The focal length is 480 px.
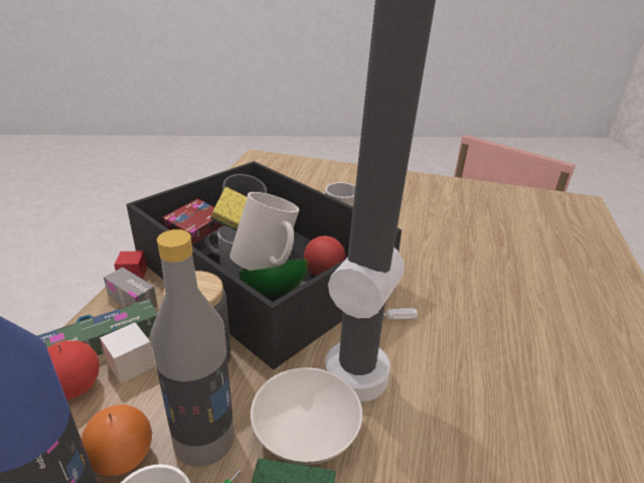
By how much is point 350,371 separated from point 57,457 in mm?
360

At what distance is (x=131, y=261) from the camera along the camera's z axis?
0.851 m

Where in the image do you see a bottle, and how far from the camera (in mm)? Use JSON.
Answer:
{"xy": [191, 359], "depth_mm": 479}

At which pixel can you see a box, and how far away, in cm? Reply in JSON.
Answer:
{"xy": [192, 220], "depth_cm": 86.2}

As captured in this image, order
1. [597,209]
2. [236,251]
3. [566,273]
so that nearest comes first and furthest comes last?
[236,251]
[566,273]
[597,209]

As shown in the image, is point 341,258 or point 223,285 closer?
point 223,285

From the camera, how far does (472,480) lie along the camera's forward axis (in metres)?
0.573

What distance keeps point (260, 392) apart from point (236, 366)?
102 millimetres

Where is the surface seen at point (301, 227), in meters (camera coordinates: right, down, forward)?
(-0.044, -0.029, 1.013)

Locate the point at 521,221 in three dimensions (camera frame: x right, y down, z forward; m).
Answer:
(0.467, -0.046, 1.116)

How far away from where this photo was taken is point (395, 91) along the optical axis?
0.448 metres

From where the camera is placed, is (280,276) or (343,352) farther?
(280,276)

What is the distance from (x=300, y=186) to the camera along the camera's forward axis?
3.164 ft

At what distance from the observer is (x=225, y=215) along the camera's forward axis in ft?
2.723

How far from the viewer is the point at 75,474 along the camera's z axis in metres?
0.460

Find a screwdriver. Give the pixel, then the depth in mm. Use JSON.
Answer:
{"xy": [400, 314], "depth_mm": 800}

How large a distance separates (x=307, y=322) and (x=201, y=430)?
234 millimetres

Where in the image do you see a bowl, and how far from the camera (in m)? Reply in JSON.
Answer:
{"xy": [306, 416], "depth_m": 0.635}

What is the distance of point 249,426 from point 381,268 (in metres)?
0.274

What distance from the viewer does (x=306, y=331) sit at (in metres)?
0.730

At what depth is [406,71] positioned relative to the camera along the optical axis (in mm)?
438
